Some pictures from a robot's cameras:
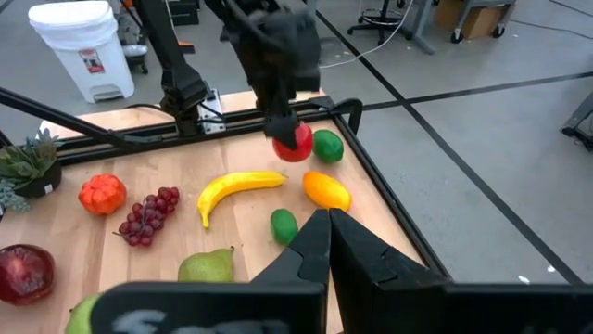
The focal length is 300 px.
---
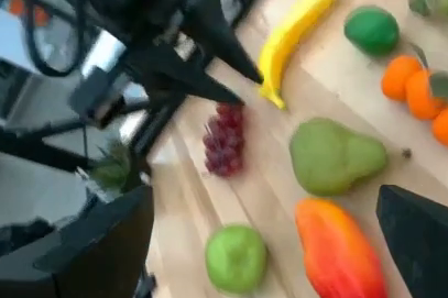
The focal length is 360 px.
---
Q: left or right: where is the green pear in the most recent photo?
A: Right.
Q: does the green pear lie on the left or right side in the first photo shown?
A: Left.
